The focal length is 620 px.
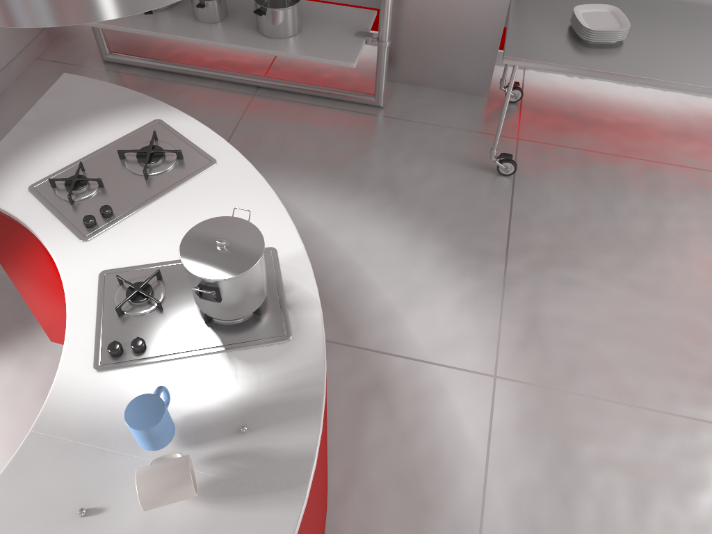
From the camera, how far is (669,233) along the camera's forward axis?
2.94 meters

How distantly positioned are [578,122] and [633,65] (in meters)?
0.86

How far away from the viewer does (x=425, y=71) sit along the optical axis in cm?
355

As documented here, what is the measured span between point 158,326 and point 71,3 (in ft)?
2.62

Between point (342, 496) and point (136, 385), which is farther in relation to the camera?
point (342, 496)

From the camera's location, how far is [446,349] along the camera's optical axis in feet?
8.18

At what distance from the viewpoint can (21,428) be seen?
2.23 m

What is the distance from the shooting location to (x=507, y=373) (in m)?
2.43

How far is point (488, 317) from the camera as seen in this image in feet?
8.53

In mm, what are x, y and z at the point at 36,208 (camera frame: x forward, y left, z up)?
(1711, 887, 163)

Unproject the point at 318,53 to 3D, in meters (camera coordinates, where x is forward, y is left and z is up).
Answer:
(3.08, 0.19, 1.07)

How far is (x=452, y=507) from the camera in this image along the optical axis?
210 centimetres

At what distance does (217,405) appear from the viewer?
1355 millimetres

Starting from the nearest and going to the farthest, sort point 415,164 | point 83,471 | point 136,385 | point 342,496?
point 83,471 → point 136,385 → point 342,496 → point 415,164

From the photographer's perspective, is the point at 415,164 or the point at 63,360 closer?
the point at 63,360

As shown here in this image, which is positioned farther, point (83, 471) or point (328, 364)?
point (328, 364)

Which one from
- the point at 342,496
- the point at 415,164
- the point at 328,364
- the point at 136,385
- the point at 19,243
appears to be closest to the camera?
the point at 136,385

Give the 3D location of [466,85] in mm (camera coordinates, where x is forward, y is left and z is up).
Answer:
(3557, -640, 1045)

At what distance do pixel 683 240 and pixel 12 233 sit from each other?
9.12 ft

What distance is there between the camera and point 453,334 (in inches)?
100.0

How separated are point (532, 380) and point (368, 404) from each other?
25.7 inches

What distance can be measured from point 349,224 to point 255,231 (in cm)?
152

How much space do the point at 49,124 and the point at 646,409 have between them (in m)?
2.33
